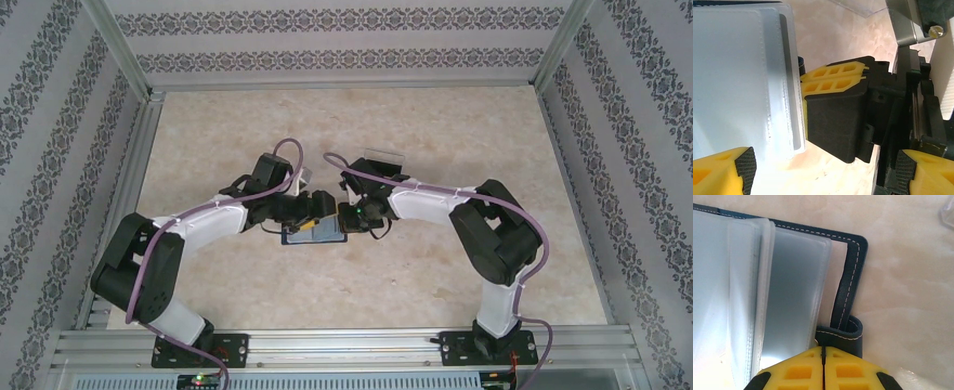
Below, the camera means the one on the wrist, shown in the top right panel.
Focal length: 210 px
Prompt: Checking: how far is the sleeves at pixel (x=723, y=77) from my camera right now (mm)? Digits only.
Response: 110

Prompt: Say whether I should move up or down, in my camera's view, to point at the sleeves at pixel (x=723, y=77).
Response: up

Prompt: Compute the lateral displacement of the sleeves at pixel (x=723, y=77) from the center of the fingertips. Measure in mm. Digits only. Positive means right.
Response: -55

